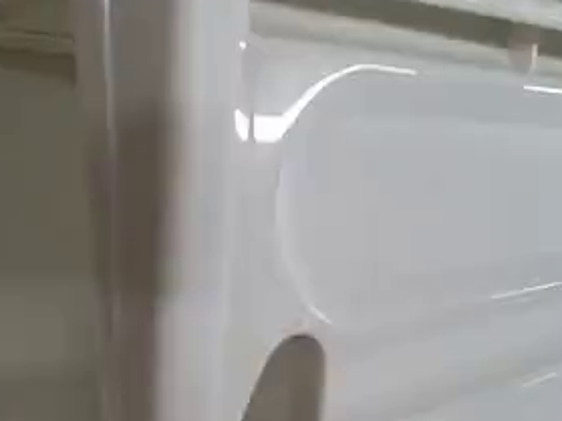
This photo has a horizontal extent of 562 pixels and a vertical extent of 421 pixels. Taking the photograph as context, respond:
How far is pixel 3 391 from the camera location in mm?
324

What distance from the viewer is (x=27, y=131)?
1.040ft

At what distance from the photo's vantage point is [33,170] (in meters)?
0.319

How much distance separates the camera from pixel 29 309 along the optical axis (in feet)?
1.061
